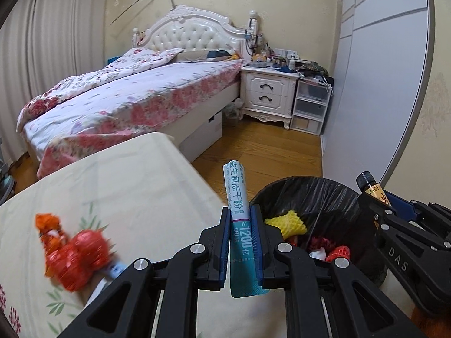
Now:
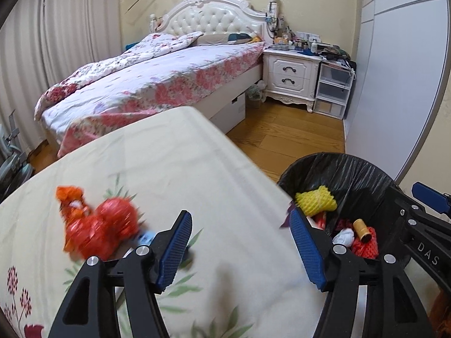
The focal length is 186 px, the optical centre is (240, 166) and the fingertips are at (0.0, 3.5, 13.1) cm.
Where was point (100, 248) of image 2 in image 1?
[76, 277]
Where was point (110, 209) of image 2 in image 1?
[84, 242]
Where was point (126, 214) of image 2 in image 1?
[98, 246]
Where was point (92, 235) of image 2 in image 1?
[69, 265]
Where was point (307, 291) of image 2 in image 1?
[265, 318]
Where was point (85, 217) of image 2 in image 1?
[62, 246]
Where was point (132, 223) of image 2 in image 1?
[103, 255]
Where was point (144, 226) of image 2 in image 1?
[115, 256]
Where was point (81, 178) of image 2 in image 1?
[59, 203]
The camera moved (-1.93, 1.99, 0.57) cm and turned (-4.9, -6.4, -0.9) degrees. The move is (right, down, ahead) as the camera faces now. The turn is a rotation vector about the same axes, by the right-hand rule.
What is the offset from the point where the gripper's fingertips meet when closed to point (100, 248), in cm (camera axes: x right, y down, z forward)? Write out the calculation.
Match in image 1: (76, 277)
Lens distortion: too large to triangulate
Depth ~ 11.4 cm
Right of the camera ~ -12.1 cm
Down from the camera ~ 7.1 cm
Offset = (right, down, depth) - fingertips = (-12.1, 7.1, 11.4) - (0.0, 3.5, 13.1) = (-12.1, 3.6, -1.7) cm
Would closing now pinch that exact spot? no
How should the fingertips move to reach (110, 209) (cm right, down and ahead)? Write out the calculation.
Match in image 1: (84, 242)
Lens distortion: too large to triangulate
Depth ~ 13.5 cm
Right of the camera ~ -11.7 cm
Down from the camera ~ 3.9 cm
Offset = (right, down, depth) - fingertips = (-11.7, 3.9, 13.5) - (0.0, 3.5, 13.1) = (-11.7, 0.4, 0.4) cm
Would closing now pinch that exact spot? no
